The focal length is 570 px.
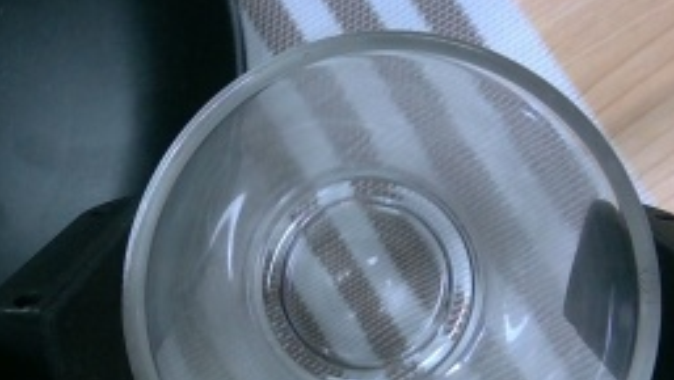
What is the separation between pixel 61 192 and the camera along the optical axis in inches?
6.78

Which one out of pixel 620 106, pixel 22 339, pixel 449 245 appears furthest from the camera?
pixel 620 106

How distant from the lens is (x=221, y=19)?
0.157m

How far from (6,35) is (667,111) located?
20.6 centimetres

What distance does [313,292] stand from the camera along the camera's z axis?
0.520 ft

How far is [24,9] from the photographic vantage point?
0.588 ft

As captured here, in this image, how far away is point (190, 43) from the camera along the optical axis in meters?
0.164

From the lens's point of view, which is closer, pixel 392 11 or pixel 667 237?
pixel 667 237

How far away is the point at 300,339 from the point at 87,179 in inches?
3.20

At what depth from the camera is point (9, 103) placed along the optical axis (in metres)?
0.177

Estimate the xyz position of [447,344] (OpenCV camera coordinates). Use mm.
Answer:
(29, 41, 150)

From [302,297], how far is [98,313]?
3.40 inches

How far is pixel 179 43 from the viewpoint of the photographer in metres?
0.166

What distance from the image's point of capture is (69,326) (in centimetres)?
6.9

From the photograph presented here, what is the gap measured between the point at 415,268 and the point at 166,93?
8.9 centimetres

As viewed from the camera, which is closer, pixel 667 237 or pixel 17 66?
pixel 667 237

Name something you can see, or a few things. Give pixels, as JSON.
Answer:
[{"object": "clear drinking glass", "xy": [381, 276]}]

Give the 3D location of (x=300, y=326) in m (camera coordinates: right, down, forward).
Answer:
(-0.010, 0.038, 0.157)
